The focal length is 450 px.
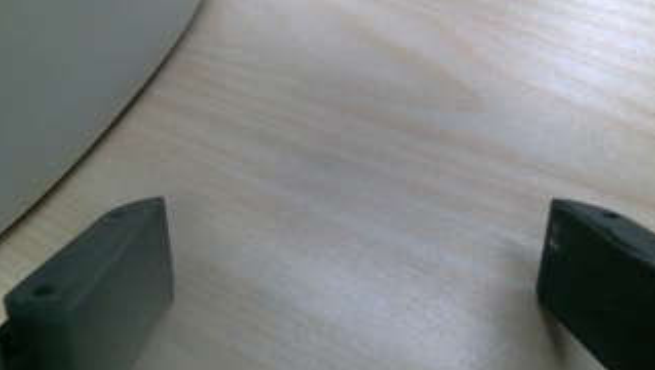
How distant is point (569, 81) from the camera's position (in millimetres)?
141

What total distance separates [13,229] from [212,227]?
0.184 ft

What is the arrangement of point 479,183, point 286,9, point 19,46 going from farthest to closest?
1. point 286,9
2. point 479,183
3. point 19,46

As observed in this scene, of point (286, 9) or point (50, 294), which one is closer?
point (50, 294)

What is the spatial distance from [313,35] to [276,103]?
28 millimetres

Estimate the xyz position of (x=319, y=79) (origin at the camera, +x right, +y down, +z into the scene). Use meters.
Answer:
(-0.003, -0.033, 0.140)

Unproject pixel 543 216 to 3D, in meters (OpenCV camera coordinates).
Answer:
(0.058, 0.009, 0.121)

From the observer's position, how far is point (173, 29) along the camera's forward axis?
0.477 ft

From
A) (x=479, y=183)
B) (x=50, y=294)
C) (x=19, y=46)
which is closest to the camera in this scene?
(x=50, y=294)

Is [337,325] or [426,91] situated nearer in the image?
[337,325]

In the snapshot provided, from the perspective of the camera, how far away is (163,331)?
109 millimetres

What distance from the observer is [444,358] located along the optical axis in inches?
4.14

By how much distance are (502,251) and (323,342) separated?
5.2 cm

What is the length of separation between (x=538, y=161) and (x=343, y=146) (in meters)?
0.056

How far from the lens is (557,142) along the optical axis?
0.131 metres

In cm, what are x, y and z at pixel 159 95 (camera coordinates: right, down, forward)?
(-5.3, -2.8, 13.9)

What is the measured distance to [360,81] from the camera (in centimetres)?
13.9

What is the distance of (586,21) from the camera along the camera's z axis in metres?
0.153

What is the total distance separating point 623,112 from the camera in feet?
0.447

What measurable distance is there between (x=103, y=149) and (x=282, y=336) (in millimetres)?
78

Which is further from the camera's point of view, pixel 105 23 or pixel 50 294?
pixel 105 23

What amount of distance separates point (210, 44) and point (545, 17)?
0.113 m

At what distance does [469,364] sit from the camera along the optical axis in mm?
105
